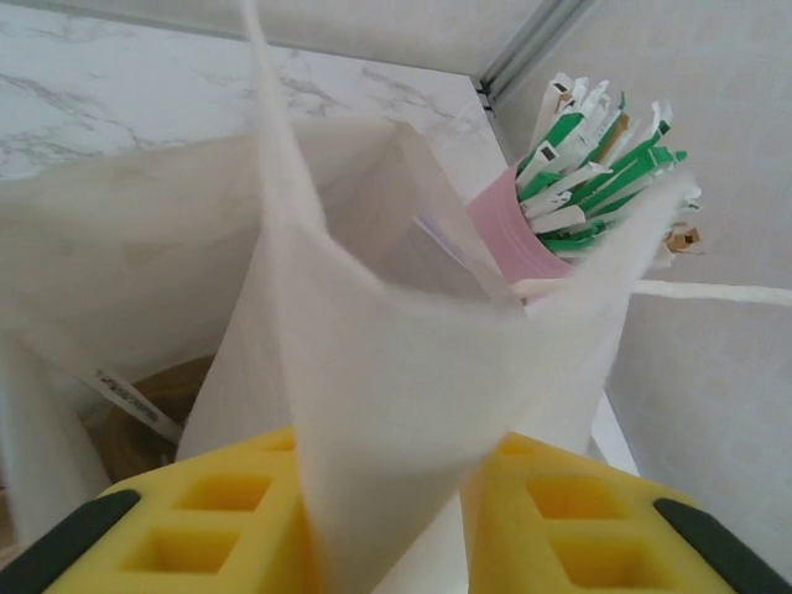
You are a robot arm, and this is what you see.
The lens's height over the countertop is 14.4 inches.
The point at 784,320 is 6.5 inches above the countertop.
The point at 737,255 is 6.1 inches above the countertop.
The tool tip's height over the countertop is 10.9 inches.
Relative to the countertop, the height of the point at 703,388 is 2.6 inches.
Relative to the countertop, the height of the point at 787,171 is 8.8 inches.
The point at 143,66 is 0.0 inches above the countertop.
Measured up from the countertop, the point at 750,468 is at 2.9 inches.
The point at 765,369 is 5.1 inches above the countertop.
